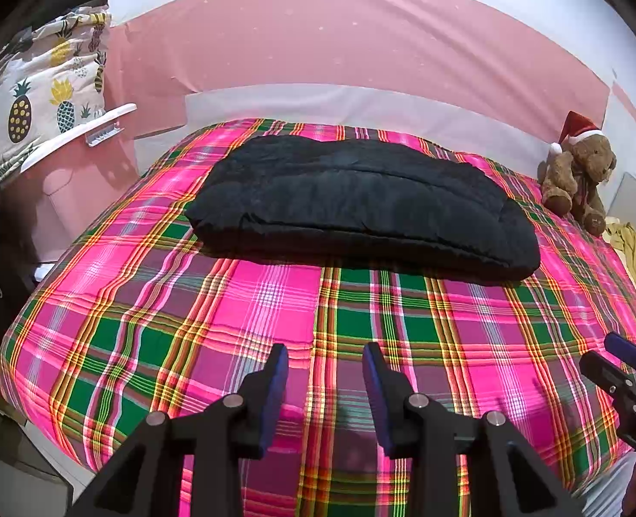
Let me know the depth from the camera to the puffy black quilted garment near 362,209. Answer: ~284 mm
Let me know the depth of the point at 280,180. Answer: ~296 mm
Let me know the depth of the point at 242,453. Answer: ~60 mm
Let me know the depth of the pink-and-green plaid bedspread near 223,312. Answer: ~255 mm
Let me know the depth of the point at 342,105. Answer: ~782 mm
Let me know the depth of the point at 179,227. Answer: ~363 mm
